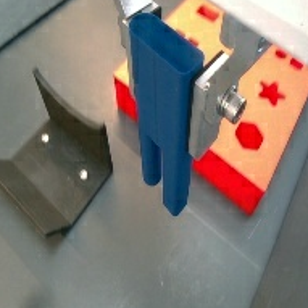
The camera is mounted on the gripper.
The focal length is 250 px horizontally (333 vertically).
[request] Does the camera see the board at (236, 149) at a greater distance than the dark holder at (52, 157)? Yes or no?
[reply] No.
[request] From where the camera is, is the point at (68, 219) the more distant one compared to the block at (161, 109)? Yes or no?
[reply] Yes.
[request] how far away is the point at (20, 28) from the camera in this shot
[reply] 46.5 centimetres.
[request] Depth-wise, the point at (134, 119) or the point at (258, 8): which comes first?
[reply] The point at (258, 8).
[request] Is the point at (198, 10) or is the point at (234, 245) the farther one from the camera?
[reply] The point at (198, 10).
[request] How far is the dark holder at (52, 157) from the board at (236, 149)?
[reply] 24.1 centimetres.
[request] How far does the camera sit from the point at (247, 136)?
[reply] 30.8 centimetres.
